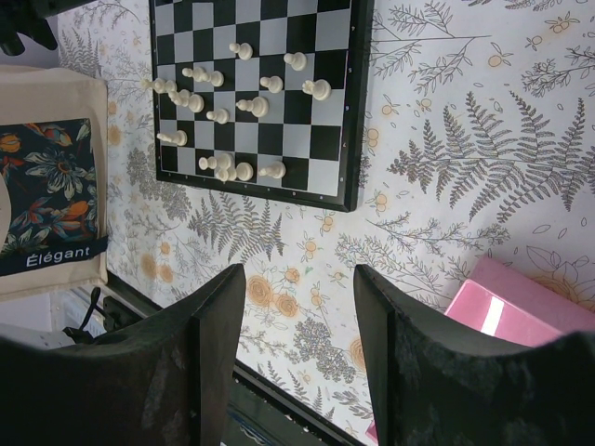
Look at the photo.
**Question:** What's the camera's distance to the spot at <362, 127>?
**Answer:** 0.333 m

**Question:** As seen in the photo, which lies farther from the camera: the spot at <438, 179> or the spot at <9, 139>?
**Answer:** the spot at <9, 139>

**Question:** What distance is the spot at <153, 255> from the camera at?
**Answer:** 0.545 m

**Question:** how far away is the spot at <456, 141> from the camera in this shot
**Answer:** 0.296 m

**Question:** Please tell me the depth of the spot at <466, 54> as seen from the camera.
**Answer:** 0.280 m

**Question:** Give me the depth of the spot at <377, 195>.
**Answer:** 0.341 m

